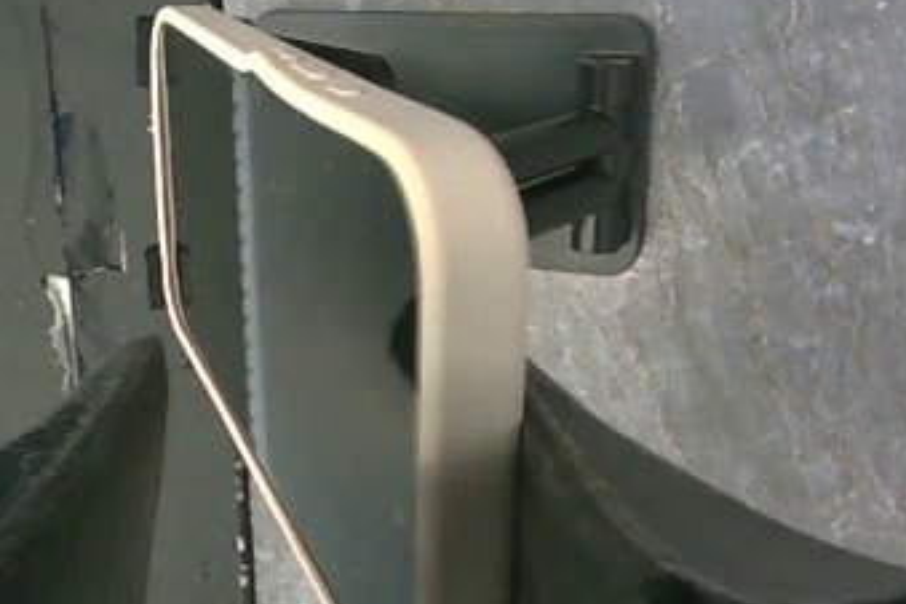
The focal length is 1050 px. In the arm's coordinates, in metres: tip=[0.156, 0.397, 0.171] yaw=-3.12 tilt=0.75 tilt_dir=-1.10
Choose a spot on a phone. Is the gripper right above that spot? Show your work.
Phone: at (359, 204)
Spot straight below the gripper: (321, 367)
Gap right in the image ≈ 0.012 m
Gap up in the image ≈ 0.027 m
Image right, in the arm's axes = (cos(yaw), sin(yaw)) = (cos(-3.12), sin(-3.12)) = (-1.000, -0.022)
Image up, in the arm's axes = (-sin(yaw), cos(yaw)) = (0.022, -1.000)
Move = gap right · image right + gap up · image up = 0.012 · (-1.000, -0.022) + 0.027 · (0.022, -1.000) = (-0.011, -0.027) m
New position = tip + move = (0.156, 0.397) + (-0.011, -0.027) = (0.145, 0.370) m
Length of the move = √((-0.011)² + (-0.027)²) = 0.029 m
Lined up (within 0.02 m)? 0.029 ≥ 0.02, so no
